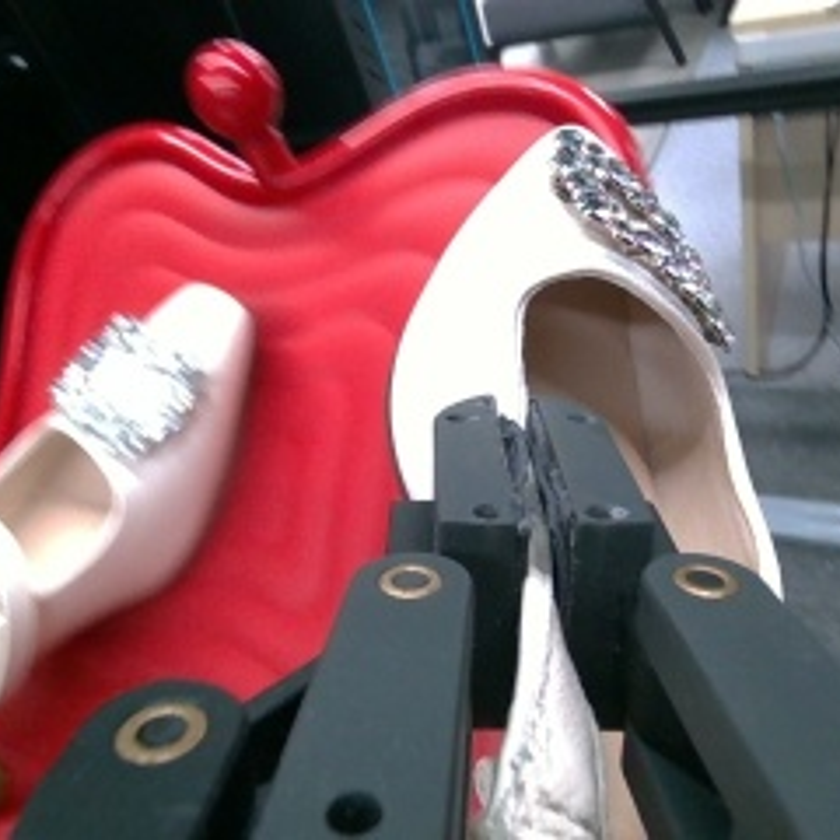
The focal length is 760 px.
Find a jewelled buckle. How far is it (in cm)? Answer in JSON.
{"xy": [127, 386], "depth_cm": 25.3}
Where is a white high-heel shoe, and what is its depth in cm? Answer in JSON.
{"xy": [61, 537], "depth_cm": 28.0}
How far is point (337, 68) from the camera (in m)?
1.18
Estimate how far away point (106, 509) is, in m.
0.28
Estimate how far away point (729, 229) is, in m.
2.05
